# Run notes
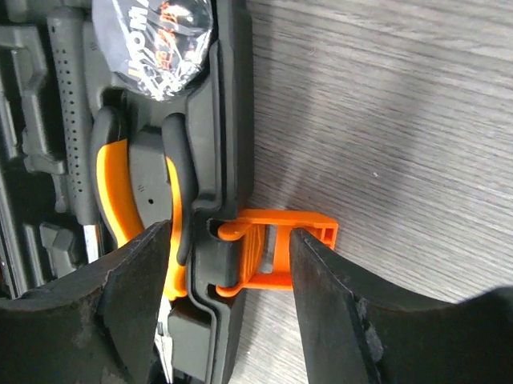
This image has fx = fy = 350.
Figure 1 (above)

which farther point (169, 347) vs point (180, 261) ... point (169, 347)
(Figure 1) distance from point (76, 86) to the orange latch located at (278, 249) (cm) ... 12
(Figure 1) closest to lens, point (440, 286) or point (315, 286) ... point (315, 286)
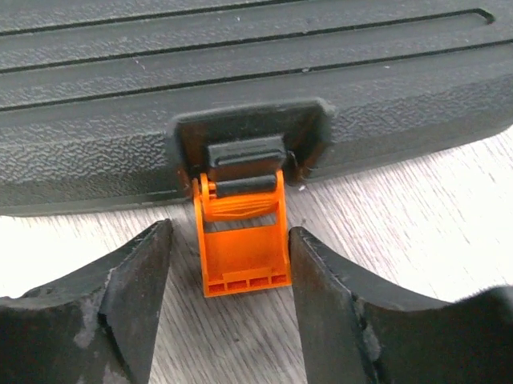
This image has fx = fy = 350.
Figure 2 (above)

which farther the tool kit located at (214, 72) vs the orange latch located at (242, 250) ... orange latch
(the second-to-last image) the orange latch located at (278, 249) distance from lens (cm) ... 16
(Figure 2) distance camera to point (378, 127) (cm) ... 10
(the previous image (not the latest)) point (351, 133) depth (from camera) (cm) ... 14
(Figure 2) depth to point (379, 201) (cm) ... 17
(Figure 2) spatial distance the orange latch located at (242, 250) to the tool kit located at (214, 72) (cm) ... 7
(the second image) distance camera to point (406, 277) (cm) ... 16
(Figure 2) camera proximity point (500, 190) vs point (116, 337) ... point (116, 337)
